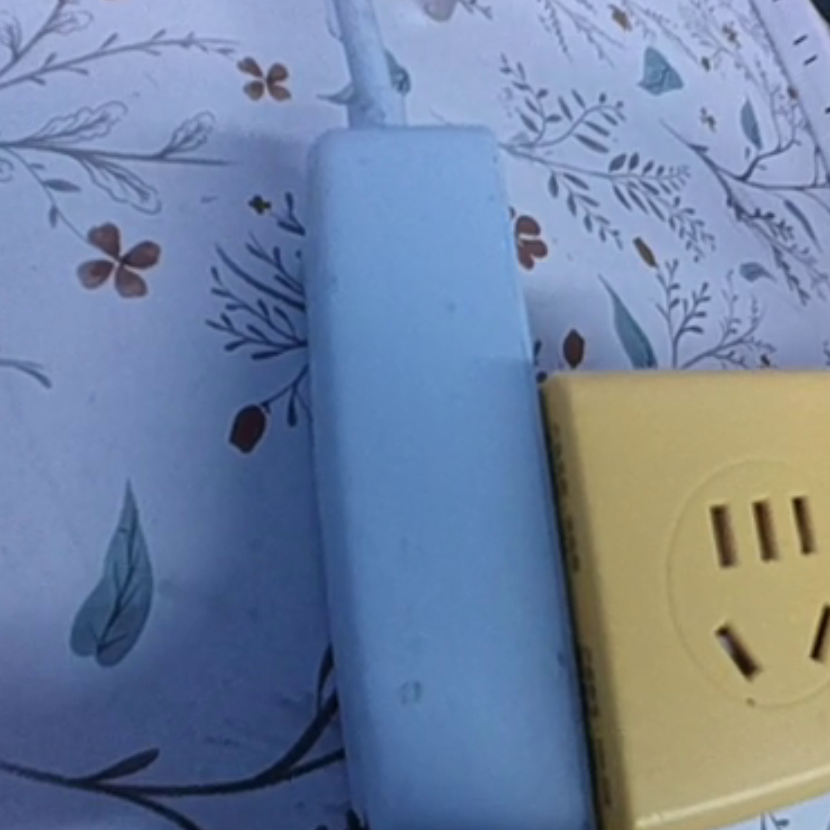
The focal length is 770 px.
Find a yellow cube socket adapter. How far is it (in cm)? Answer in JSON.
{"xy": [757, 541], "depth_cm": 9.0}
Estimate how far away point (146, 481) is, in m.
0.109
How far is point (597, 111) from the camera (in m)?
0.207
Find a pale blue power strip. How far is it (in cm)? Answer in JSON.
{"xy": [463, 721], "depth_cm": 8.1}
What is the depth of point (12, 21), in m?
0.104
